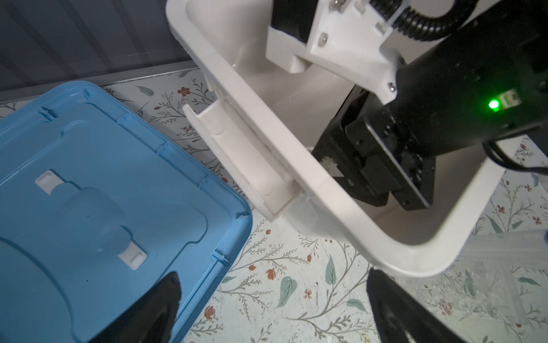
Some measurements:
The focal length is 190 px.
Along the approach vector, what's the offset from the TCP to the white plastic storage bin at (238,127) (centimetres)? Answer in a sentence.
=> In the pointing direction, the distance still to close between the jaws and the white plastic storage bin at (238,127) is 7.4 centimetres.
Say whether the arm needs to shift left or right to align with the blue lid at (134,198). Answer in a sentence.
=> Horizontally, the blue lid at (134,198) is offset from the gripper to the left.
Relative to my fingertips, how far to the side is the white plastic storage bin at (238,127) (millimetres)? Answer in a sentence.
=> To line the gripper up with the white plastic storage bin at (238,127), it needs to move 24 millimetres left.
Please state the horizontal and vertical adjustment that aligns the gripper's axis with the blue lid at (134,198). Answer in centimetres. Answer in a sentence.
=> The in-plane displacement from the gripper axis to the blue lid at (134,198) amounts to 17.3 centimetres left and 4.8 centimetres down.
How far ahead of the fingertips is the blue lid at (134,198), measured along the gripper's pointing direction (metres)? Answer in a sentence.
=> Along the gripper's pointing direction, the blue lid at (134,198) lies ahead of the fingertips by 0.143 metres.
